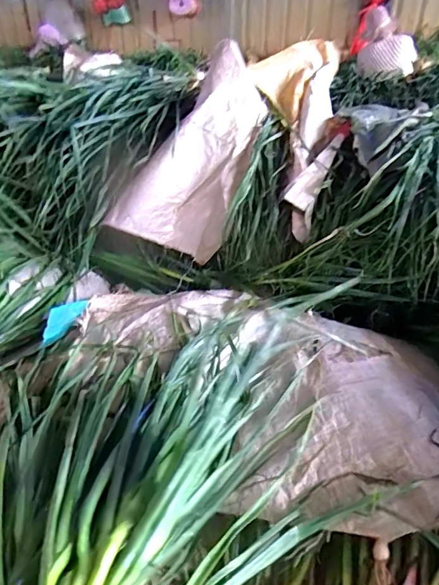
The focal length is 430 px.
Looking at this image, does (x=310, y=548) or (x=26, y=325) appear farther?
(x=26, y=325)

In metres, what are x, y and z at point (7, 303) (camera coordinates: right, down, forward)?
(-0.403, 0.021, 0.823)

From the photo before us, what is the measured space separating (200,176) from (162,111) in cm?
22.1

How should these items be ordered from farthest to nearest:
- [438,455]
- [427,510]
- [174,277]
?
[174,277]
[438,455]
[427,510]

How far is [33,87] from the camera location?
1131mm

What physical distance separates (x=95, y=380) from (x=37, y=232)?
0.570 m

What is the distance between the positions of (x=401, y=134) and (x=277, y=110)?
0.313 metres

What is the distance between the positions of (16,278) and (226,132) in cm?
56.2

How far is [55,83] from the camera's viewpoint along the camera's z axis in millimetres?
1157

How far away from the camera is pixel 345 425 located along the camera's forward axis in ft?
1.778

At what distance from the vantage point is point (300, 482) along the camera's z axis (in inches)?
19.39

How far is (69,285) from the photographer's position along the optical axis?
98.7cm

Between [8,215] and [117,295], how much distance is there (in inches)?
15.25

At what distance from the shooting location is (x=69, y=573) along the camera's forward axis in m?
0.319

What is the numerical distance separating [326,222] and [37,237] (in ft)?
2.181

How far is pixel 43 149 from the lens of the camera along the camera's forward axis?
3.383 ft

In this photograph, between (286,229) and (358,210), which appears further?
(286,229)

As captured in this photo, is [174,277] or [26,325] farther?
[174,277]

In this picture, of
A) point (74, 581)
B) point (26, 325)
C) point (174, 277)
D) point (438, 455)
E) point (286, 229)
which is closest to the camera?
point (74, 581)

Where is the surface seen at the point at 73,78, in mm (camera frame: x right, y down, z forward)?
(-393, -577, 1163)

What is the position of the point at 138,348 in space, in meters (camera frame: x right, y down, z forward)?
(-0.120, 0.083, 0.644)

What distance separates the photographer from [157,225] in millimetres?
980

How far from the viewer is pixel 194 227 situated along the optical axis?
1032mm
